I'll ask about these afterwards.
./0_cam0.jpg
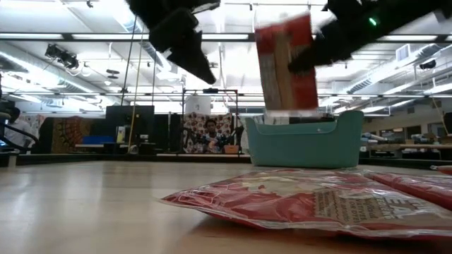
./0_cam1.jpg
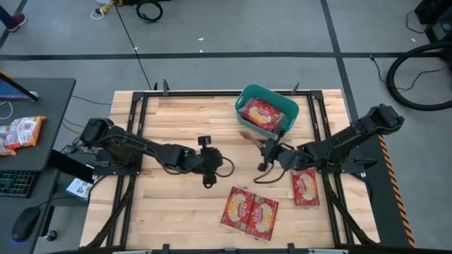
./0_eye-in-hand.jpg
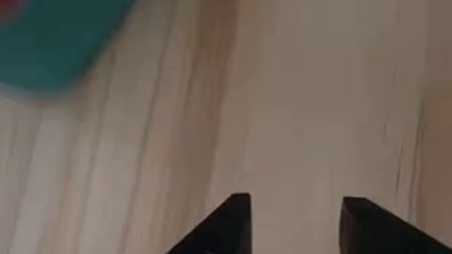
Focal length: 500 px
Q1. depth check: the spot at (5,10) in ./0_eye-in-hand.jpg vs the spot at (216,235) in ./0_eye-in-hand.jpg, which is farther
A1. spot at (5,10) in ./0_eye-in-hand.jpg

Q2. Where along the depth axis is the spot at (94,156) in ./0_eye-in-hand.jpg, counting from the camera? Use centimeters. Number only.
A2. 32.3

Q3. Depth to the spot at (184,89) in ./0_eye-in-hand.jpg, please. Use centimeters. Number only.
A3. 30.7

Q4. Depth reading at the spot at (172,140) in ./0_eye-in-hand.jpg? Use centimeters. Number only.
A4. 29.9

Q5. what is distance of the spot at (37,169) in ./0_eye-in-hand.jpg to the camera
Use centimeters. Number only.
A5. 34.2

